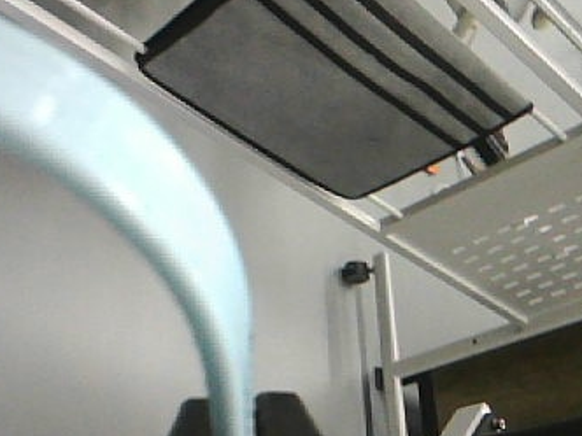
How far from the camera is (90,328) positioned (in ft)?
4.44

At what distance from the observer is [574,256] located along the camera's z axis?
135.2 cm

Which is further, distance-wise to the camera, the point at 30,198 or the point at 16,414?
the point at 30,198

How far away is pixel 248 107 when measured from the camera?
1033 millimetres

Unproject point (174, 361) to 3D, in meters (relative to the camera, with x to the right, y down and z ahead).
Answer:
(-0.197, 0.243, 1.465)

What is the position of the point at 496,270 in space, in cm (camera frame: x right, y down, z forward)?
(31.9, 8.2, 138.5)

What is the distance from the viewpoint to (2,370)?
1.20m

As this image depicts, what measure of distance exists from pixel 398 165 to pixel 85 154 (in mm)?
1063

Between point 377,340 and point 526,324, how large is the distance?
46.9 cm

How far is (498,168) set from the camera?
3.885 feet

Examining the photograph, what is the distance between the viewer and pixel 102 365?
1344 millimetres

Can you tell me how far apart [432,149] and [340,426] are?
0.80 meters

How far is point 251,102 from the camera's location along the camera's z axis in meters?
1.03

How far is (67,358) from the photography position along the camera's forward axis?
1.30m

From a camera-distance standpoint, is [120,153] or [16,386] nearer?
[120,153]

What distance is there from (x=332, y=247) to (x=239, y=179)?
0.28 meters

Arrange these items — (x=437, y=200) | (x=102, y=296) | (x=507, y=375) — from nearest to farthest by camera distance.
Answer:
(x=437, y=200)
(x=102, y=296)
(x=507, y=375)

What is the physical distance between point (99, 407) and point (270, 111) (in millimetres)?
562

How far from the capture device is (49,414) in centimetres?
123.4

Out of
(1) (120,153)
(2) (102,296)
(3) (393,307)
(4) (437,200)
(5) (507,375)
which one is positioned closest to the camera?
(1) (120,153)

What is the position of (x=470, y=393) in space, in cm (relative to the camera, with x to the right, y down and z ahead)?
(32.8, 32.2, 162.5)

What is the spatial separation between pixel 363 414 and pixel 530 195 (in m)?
0.74

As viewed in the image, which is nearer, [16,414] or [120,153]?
[120,153]
